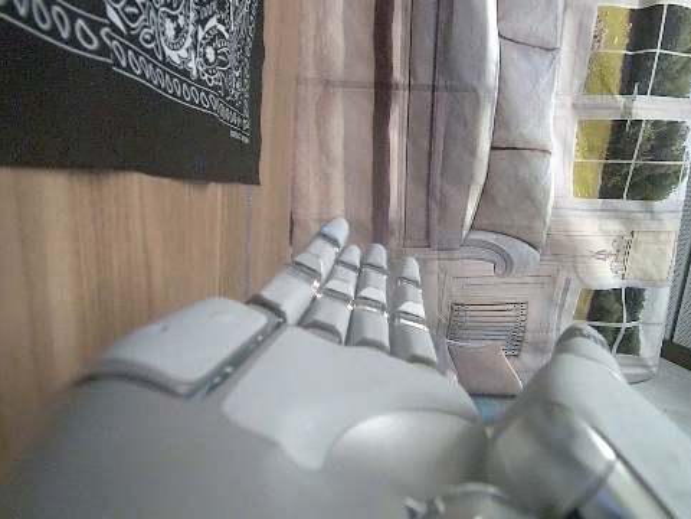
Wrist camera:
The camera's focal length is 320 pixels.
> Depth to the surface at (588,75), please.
about 0.598 meters
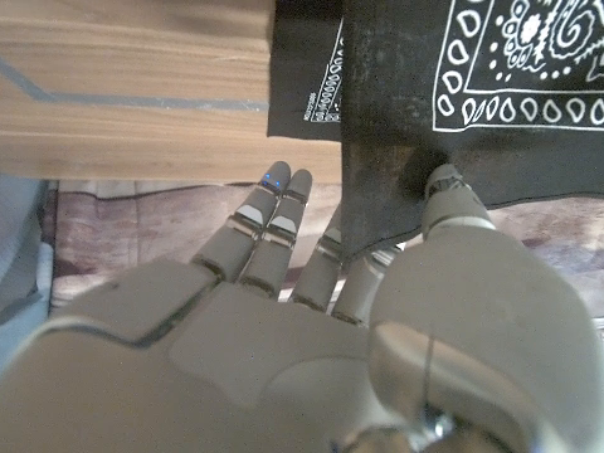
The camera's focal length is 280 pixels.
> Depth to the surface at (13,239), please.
about 0.503 meters
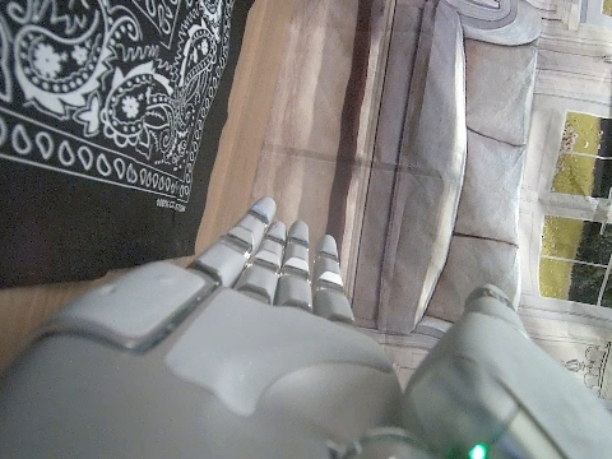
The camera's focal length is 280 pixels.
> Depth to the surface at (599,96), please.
about 0.543 meters
